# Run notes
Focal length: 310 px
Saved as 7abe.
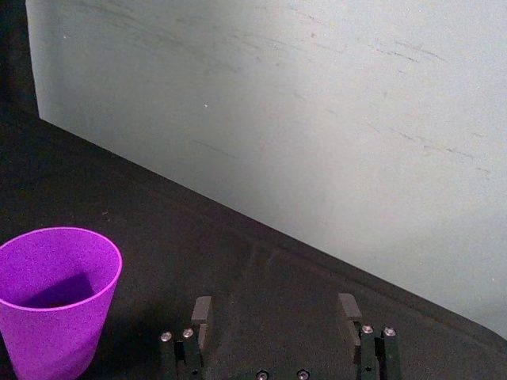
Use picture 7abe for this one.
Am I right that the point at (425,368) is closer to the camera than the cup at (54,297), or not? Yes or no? No
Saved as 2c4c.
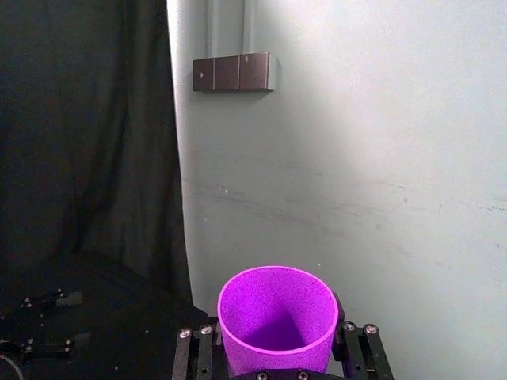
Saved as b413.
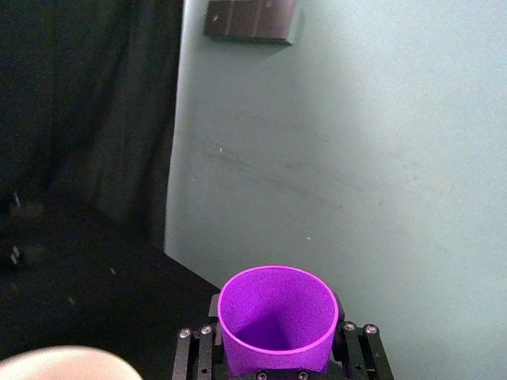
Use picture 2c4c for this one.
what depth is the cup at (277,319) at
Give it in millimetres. 156 mm
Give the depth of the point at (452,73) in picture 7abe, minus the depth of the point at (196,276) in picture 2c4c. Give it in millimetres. -559 mm
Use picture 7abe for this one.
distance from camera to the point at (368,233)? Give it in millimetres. 697 mm
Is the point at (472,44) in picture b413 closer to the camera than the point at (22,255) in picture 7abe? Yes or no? No
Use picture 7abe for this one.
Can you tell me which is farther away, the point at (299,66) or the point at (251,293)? The point at (299,66)
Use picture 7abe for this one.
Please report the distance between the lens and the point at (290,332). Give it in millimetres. 285 mm
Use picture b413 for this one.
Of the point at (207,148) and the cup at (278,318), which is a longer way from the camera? The point at (207,148)
